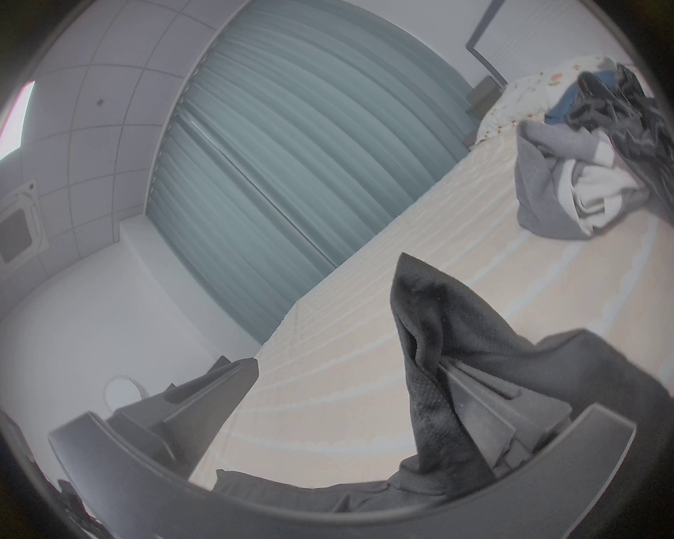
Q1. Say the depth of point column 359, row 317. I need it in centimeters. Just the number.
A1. 38.7

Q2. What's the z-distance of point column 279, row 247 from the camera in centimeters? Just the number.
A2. 156.4

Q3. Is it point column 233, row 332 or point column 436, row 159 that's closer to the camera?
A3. point column 436, row 159

